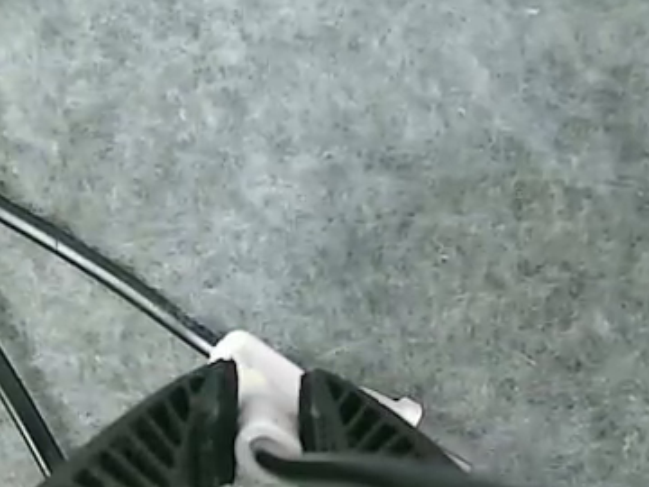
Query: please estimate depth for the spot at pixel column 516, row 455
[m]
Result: About 0.185m.
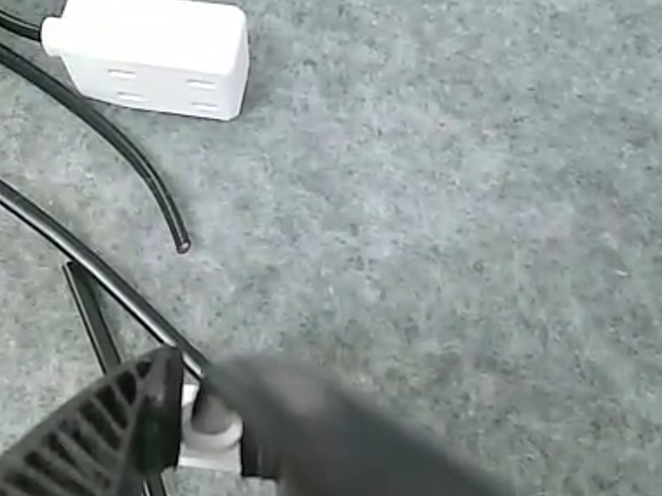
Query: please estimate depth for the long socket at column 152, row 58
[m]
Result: About 0.209m.
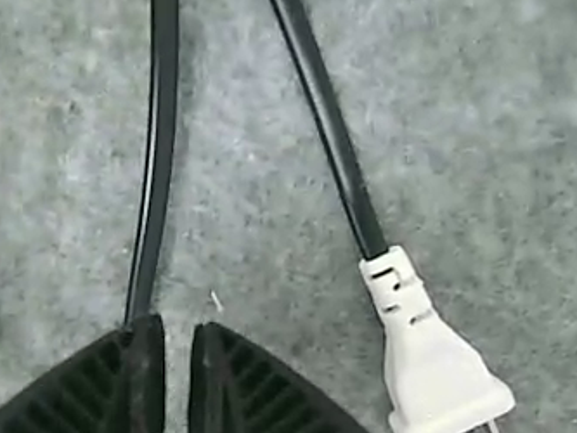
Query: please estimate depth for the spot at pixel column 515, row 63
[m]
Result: About 0.164m.
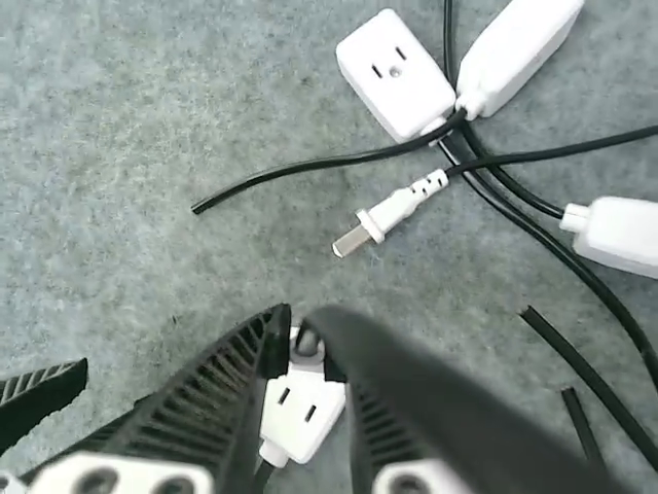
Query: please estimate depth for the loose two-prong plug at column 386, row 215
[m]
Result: About 0.194m.
